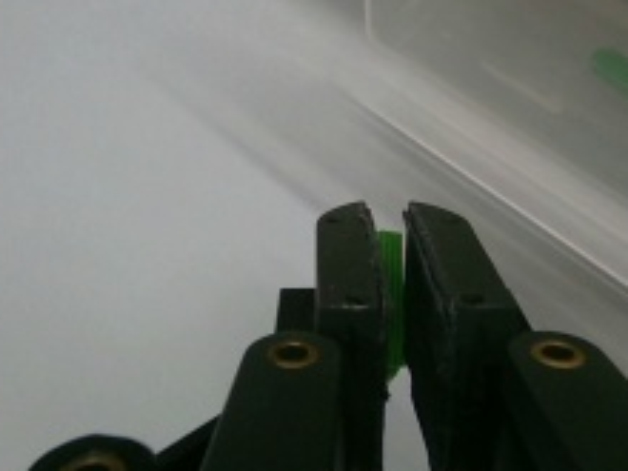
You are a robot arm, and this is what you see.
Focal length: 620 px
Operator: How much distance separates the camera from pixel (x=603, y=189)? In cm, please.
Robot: ~15.7 cm
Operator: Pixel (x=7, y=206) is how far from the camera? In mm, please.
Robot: ~169 mm
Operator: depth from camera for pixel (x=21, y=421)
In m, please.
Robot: ~0.145 m
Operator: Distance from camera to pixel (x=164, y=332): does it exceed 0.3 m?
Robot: no
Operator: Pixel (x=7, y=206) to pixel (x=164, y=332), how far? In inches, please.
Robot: ~2.3 in
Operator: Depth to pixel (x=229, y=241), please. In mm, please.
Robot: ~159 mm
